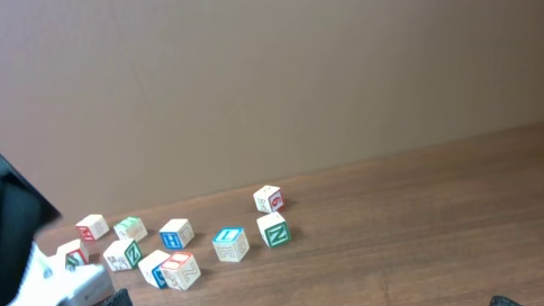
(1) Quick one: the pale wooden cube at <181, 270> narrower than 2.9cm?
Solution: No.
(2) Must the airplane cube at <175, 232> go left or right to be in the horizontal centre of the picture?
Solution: right
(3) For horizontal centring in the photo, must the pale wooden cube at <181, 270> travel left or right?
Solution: right
